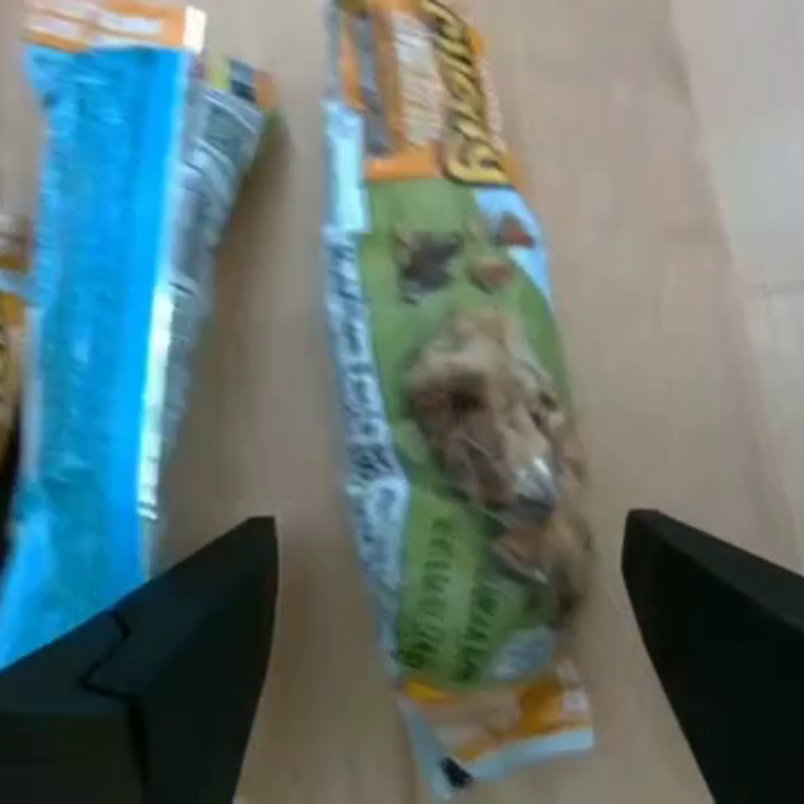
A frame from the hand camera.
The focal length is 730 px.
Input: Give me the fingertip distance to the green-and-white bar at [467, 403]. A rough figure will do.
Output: Approximately 0.03 meters.
